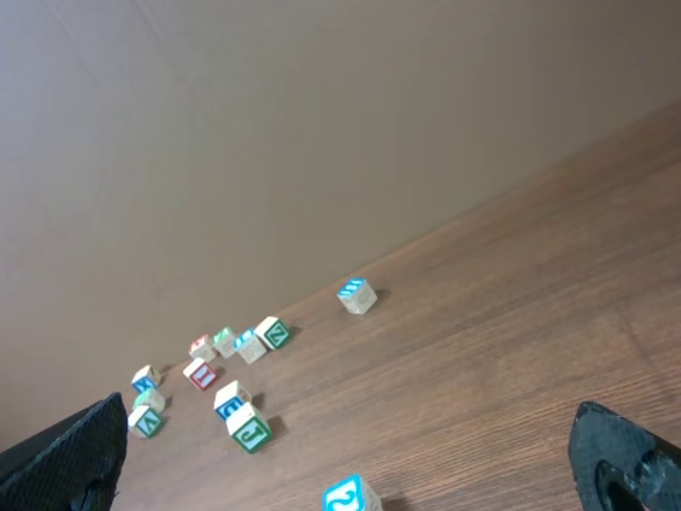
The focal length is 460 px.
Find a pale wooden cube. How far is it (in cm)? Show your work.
Pixel: (231, 396)
Opposite edges: (216, 409), (245, 389)
Apparent span = √((245 − 216)² + (409 − 389)²) = 35 px
Real span ≈ 3.6 cm
Distance from the camera = focal length × real span ÷ apparent span = 460 × 3.6 ÷ 35 = 47.3 cm
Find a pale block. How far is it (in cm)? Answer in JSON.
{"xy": [250, 348], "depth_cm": 60.0}
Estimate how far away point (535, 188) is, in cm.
55.7
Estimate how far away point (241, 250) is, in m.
0.66
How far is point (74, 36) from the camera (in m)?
0.55
